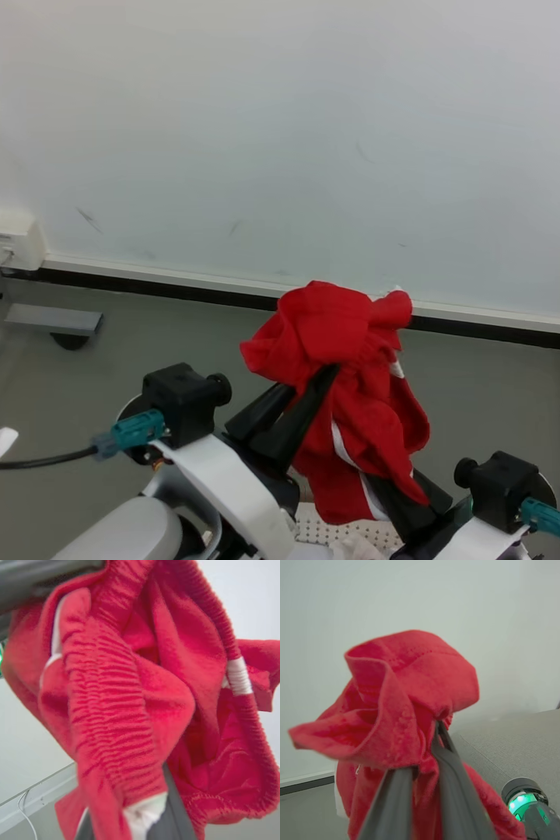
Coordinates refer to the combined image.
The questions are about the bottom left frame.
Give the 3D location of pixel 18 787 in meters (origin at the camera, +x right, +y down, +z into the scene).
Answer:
(-0.439, 0.314, 0.647)

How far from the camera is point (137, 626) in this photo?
0.085 m

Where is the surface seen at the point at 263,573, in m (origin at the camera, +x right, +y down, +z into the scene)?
(0.320, -0.329, 0.496)

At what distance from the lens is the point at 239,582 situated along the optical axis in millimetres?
548

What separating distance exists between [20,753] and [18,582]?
720 millimetres

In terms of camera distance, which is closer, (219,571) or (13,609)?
(13,609)

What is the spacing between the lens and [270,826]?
0.502 meters

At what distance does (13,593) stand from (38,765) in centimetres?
74.5

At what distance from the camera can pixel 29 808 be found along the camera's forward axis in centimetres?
63.5

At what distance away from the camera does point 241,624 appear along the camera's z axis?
58.3 centimetres

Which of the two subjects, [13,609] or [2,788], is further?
[2,788]

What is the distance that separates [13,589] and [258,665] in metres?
0.143

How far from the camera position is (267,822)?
51.3cm

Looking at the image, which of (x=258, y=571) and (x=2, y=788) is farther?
(x=2, y=788)

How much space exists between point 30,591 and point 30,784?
0.780 meters

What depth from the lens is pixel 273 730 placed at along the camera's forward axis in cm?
61.5

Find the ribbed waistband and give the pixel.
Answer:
(110,707)

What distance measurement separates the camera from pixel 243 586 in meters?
0.543
